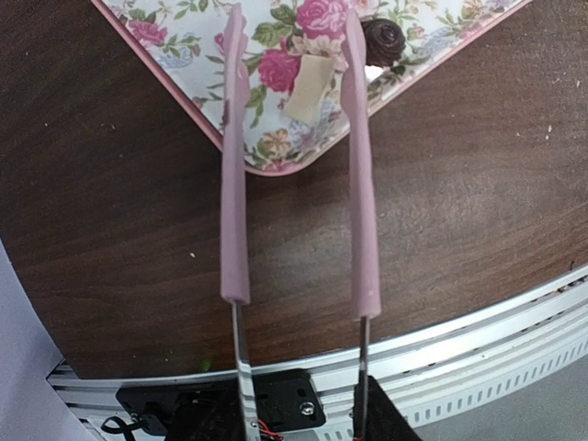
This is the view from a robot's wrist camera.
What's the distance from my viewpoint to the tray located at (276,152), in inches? 6.6 inches
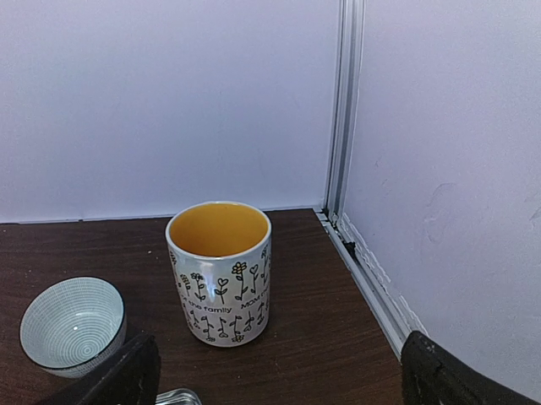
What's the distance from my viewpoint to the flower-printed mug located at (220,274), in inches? 8.0 inches
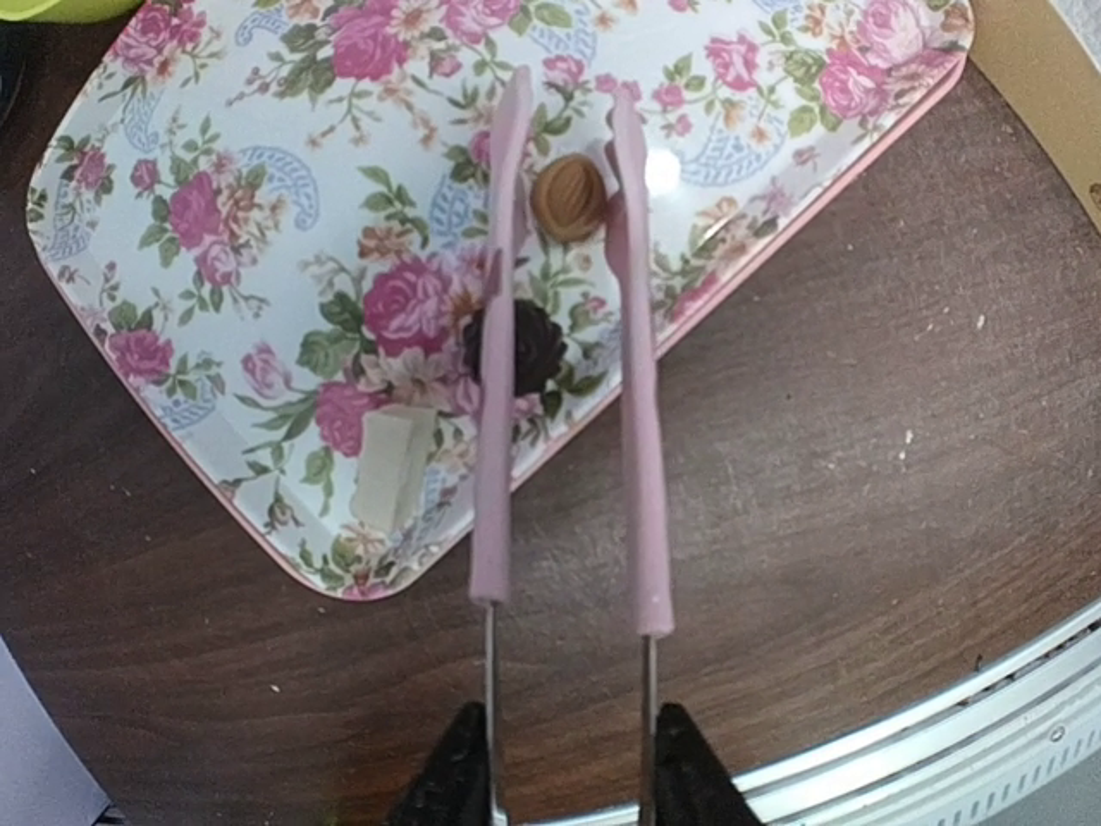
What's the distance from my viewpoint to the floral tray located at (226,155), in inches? 6.1 inches
